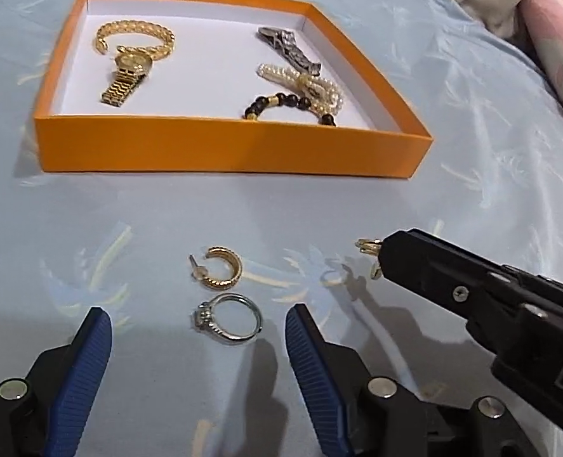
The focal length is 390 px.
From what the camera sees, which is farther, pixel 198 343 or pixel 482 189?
pixel 482 189

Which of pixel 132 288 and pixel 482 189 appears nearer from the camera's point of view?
pixel 132 288

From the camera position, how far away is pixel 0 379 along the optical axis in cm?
9.5

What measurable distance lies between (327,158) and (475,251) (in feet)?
0.340

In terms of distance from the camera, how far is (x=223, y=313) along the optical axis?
0.140m

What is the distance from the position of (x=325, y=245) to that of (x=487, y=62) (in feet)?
1.709

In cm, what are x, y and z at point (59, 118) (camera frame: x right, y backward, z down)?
(-8.7, -13.3, -4.5)

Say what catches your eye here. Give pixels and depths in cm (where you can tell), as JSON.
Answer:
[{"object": "gold watch", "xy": [127, 78], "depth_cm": 20.4}, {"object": "gold bracelet", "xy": [134, 37]}, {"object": "silver ring", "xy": [230, 319]}, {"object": "gold hoop earring", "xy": [219, 269]}, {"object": "orange box", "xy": [235, 154], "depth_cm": 17.8}]

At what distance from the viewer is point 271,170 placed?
0.194m

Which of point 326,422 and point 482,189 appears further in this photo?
point 482,189

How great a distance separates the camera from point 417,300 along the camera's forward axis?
173 mm

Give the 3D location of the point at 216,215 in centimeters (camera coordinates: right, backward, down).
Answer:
(-2.8, -16.8, -0.6)

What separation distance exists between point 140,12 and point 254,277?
10.29 inches

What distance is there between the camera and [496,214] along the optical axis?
0.241m

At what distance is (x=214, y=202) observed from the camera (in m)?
0.173

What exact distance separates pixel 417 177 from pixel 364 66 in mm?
91

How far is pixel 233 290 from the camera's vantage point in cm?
14.7

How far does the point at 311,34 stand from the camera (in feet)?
1.060
